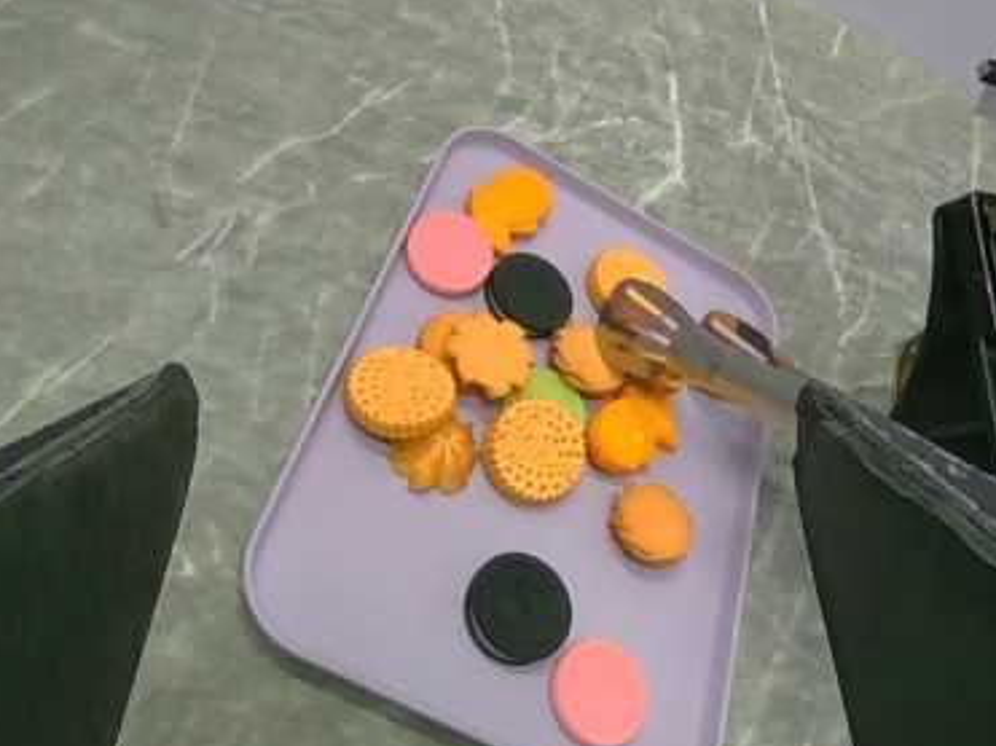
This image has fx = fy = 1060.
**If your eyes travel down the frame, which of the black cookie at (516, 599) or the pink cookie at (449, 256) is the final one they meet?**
The black cookie

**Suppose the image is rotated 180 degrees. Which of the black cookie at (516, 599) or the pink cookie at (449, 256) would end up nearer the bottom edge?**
The pink cookie

